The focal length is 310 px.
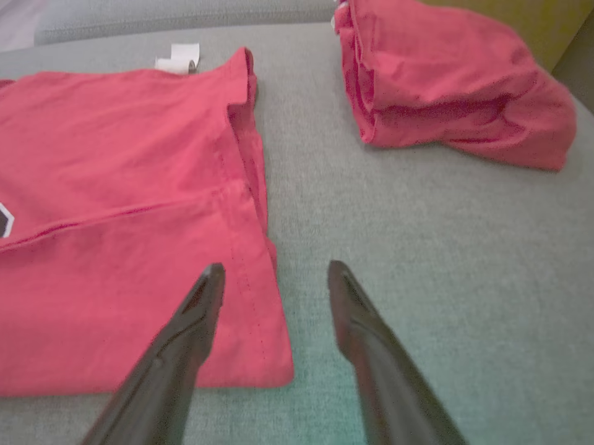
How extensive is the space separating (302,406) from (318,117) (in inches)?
7.15

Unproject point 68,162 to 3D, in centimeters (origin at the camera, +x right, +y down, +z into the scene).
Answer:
(-14.1, -3.7, 17.8)

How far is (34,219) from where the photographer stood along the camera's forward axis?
0.501 ft

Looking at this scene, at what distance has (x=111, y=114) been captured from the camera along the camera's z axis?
0.661 feet

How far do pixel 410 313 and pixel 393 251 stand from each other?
0.033m

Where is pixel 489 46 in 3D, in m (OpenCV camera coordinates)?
(0.142, -0.131, 0.242)

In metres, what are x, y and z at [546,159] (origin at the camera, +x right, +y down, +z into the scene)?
(0.154, -0.039, 0.200)

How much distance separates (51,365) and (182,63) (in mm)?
233

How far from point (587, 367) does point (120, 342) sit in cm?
20.8

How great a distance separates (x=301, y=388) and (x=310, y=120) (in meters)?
0.170

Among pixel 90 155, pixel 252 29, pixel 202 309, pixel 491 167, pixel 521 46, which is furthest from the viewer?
pixel 252 29

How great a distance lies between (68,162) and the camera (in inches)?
7.05

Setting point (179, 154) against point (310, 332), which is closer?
point (310, 332)

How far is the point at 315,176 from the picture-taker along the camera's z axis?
0.188 metres

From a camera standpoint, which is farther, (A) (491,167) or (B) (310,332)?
(A) (491,167)

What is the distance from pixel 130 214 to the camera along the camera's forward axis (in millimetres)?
148

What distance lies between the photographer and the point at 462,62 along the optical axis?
19.7 centimetres

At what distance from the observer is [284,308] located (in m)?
0.140

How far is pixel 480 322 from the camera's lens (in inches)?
5.67

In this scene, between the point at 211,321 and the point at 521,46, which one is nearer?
the point at 211,321

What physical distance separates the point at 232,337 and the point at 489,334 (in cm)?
11.7

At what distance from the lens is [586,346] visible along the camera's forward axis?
0.465 feet

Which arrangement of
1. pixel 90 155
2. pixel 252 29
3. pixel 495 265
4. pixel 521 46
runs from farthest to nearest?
pixel 252 29, pixel 521 46, pixel 90 155, pixel 495 265
